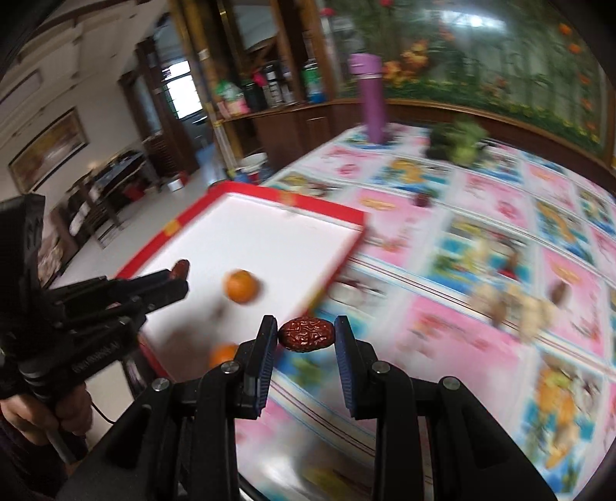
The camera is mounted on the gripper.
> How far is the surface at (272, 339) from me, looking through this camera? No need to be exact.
102mm.
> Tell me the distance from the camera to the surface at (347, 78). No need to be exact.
1128mm.
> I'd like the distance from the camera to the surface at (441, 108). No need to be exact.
870mm.
